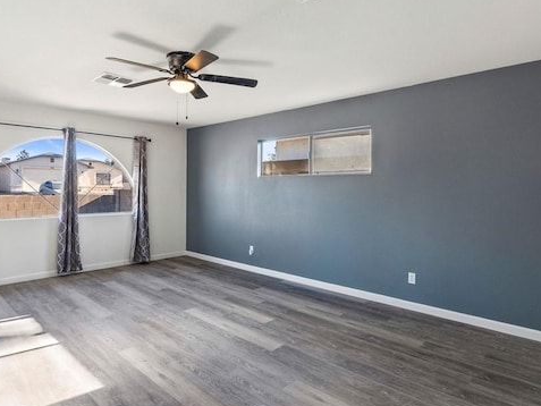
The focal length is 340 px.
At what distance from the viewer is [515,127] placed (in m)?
3.43

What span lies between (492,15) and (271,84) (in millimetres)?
2072

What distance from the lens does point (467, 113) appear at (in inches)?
144

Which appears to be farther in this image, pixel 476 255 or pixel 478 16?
pixel 476 255

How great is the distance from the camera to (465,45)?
9.68 ft

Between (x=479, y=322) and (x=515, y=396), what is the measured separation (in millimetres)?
1259

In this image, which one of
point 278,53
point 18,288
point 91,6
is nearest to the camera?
point 91,6

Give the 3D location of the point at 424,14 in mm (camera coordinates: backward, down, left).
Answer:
(-2398, -1293, -1043)

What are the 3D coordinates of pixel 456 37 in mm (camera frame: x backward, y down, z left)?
(-2789, -1302, -1449)

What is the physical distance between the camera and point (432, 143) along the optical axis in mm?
3881

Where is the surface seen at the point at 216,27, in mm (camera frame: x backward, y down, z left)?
(-2465, -1304, 410)

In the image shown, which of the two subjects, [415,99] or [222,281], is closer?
[415,99]

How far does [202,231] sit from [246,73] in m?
3.68

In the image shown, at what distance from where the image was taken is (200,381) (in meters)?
2.42

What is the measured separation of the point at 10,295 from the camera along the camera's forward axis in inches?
159

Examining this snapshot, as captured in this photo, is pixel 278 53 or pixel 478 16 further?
pixel 278 53

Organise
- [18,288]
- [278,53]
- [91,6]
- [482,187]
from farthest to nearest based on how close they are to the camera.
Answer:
[18,288]
[482,187]
[278,53]
[91,6]

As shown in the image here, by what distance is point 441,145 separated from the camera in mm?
3826

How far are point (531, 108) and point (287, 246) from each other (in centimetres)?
320

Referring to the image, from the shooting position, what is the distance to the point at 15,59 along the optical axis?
2922 mm

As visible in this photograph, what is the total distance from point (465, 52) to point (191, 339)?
3.50 metres

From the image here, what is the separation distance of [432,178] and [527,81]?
119 cm

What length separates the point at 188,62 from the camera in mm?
2655
